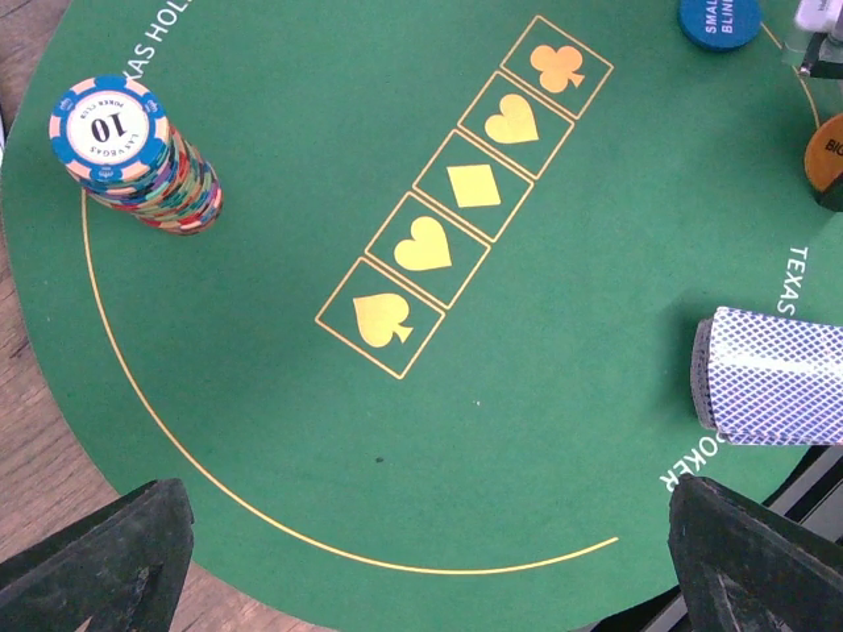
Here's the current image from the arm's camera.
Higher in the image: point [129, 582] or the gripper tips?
the gripper tips
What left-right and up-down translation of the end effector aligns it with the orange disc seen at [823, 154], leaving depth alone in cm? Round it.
23 cm to the right, 3 cm up
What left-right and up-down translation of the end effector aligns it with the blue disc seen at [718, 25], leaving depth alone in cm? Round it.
18 cm to the right, 10 cm up
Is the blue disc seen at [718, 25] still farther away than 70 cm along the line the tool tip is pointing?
no
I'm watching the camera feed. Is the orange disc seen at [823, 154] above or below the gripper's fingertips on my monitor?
above
